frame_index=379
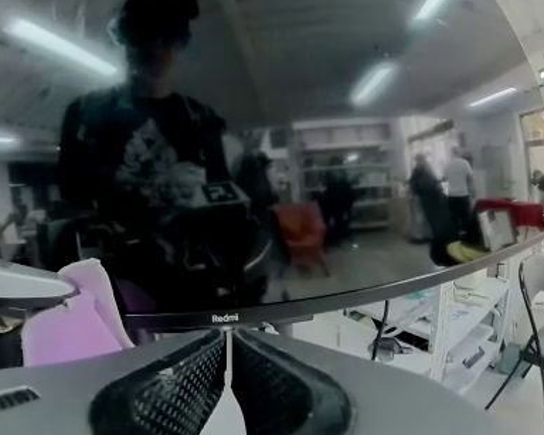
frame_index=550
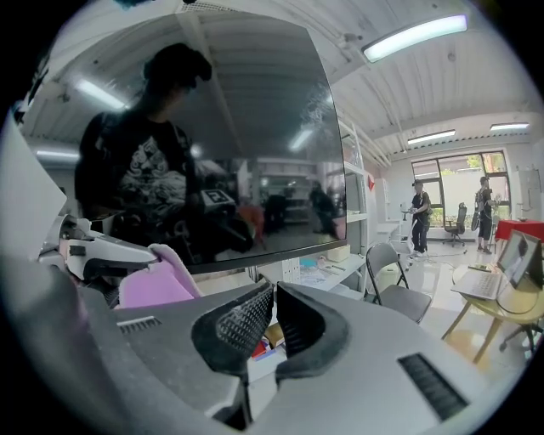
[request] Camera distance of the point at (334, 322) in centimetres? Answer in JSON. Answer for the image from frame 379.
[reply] {"answer_cm": 101.2}
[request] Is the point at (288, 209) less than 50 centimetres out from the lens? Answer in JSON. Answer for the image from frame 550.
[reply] {"answer": true}
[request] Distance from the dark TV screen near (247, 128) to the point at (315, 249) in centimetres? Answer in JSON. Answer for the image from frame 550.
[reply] {"answer_cm": 22.8}
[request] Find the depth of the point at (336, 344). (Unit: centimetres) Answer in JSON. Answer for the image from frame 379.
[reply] {"answer_cm": 79.4}
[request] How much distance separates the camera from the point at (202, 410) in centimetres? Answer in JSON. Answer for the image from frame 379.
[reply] {"answer_cm": 7.5}
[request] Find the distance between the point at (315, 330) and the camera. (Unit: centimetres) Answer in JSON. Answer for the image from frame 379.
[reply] {"answer_cm": 96.2}
